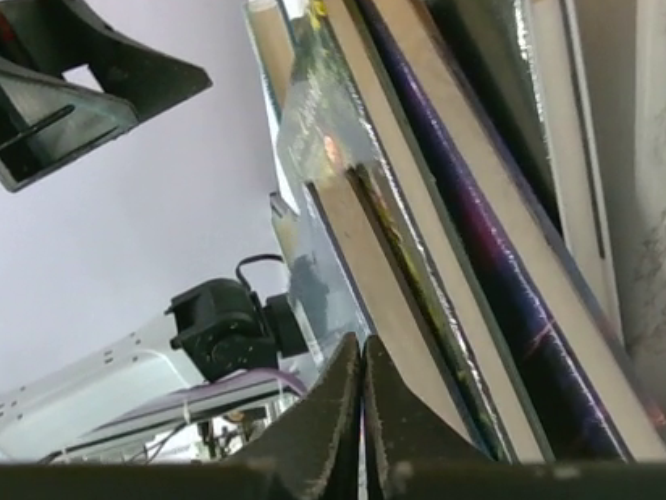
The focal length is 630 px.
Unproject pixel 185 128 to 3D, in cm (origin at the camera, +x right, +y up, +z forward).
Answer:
(-19.3, 15.9, 84.4)

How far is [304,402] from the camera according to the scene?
10.2 centimetres

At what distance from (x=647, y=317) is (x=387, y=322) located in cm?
8.7

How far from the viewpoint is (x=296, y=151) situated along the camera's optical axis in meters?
0.28

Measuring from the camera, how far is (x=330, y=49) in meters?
0.20

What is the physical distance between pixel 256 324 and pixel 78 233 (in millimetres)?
392

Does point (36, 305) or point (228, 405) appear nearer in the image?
point (36, 305)

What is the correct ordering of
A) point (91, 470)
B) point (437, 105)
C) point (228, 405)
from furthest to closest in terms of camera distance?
point (228, 405) > point (437, 105) > point (91, 470)

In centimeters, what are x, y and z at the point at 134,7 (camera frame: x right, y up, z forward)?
(-24.0, 29.4, 78.1)

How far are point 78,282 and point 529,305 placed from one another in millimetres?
806

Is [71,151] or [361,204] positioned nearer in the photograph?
[361,204]

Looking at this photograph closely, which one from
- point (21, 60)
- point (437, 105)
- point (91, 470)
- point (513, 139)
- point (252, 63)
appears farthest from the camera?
point (252, 63)

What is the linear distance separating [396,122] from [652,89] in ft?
0.25

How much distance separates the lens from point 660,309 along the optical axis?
0.20 m

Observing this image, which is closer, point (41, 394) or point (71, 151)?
point (71, 151)

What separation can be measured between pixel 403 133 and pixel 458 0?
1.81 inches

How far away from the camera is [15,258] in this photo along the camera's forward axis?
0.83m

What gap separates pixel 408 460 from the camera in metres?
0.08

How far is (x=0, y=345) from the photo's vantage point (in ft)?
2.83

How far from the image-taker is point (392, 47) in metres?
0.18

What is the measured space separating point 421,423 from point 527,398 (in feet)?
0.31

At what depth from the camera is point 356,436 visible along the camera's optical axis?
87 mm

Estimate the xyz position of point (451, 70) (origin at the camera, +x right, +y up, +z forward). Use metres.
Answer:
(0.033, 0.049, 0.173)
